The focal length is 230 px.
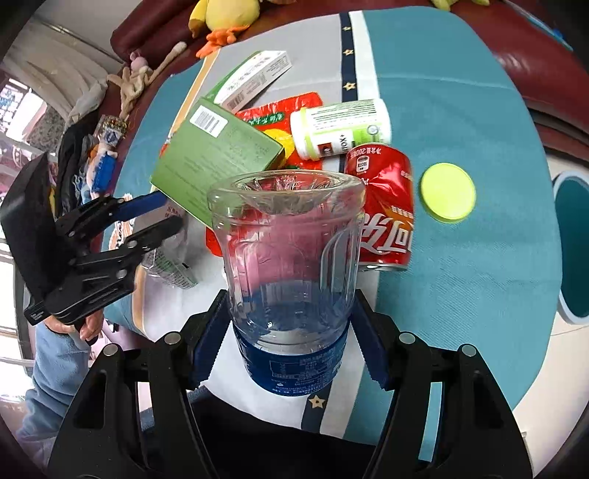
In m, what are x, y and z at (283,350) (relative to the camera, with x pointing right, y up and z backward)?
(-0.003, -0.046, -0.085)

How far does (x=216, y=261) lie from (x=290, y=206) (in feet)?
0.708

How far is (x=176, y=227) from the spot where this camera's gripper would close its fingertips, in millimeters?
113

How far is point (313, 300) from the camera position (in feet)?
0.268

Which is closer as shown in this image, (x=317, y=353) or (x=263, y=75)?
(x=317, y=353)

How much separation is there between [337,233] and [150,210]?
0.190 metres

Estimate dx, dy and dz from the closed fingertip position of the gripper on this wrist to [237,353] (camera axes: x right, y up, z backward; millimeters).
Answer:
(-61, -93, -98)

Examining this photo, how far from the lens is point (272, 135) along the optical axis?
0.254m

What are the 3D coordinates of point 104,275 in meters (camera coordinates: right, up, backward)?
(-0.136, -0.027, -0.122)

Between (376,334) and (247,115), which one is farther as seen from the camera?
(247,115)

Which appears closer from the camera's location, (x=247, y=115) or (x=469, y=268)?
(x=469, y=268)

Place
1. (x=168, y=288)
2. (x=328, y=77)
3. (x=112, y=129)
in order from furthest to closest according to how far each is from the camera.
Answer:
(x=112, y=129) → (x=168, y=288) → (x=328, y=77)

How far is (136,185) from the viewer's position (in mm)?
421

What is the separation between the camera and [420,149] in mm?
187

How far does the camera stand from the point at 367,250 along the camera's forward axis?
140mm

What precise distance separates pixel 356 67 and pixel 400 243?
256mm

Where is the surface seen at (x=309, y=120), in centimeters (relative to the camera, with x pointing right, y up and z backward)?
(1.6, 10.4, -18.2)

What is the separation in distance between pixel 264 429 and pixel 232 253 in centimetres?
24.8

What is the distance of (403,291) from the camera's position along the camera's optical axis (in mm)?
174

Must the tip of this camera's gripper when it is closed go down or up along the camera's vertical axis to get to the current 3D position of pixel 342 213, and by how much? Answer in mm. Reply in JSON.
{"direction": "up", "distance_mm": 45}

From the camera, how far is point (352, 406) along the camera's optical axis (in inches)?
6.50

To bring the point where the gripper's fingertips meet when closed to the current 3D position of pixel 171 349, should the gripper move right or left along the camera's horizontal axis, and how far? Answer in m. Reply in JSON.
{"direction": "left", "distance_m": 0.043}

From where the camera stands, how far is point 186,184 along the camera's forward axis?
167 millimetres

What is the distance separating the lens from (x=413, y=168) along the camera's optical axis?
18.8 centimetres

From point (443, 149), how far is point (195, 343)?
0.818 ft

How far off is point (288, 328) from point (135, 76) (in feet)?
4.184

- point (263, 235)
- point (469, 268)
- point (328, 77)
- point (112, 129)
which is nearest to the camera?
point (263, 235)
